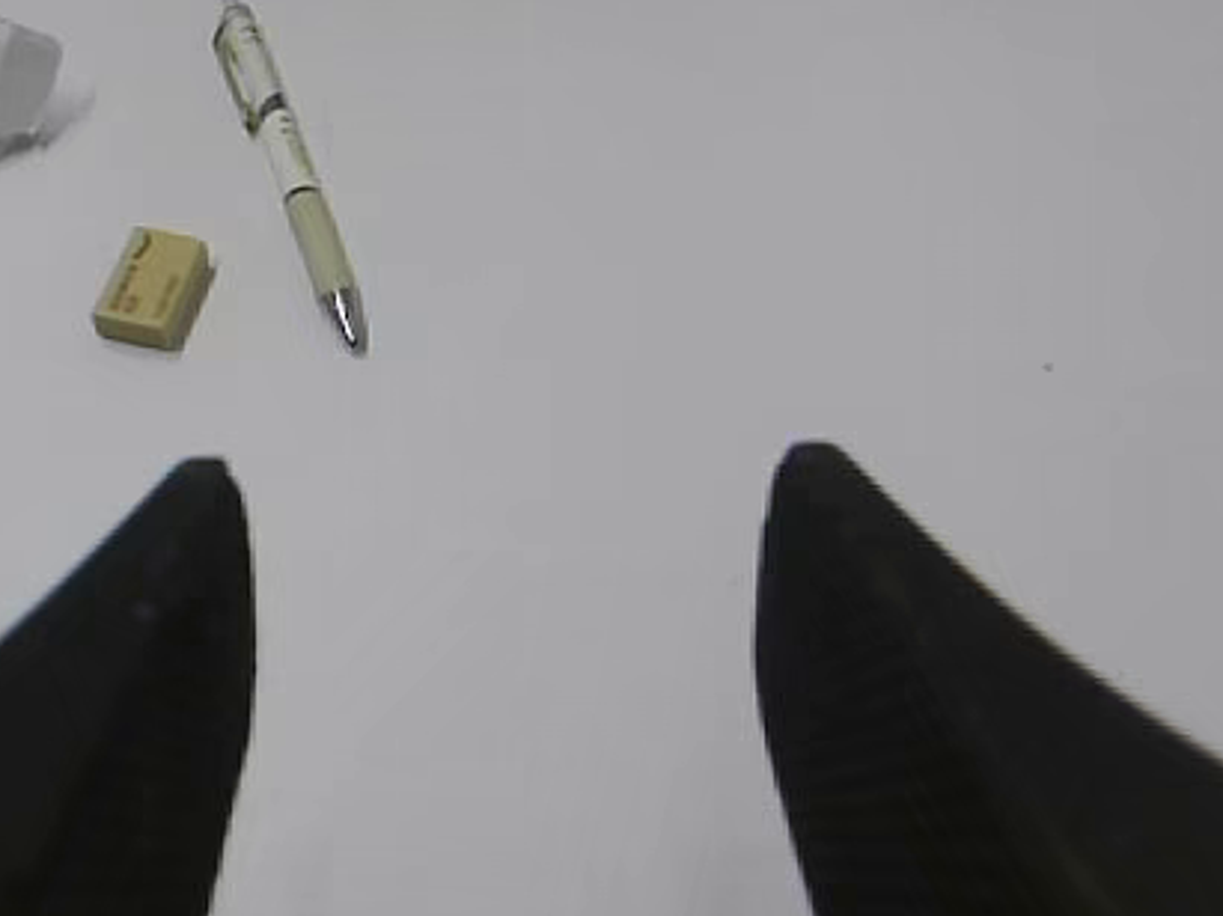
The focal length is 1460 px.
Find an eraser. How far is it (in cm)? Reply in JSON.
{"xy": [156, 289], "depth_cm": 40.0}
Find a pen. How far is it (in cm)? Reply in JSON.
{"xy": [242, 52], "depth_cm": 46.1}
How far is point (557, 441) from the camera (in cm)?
38.9
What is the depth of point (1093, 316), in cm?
42.4
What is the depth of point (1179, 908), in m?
0.062
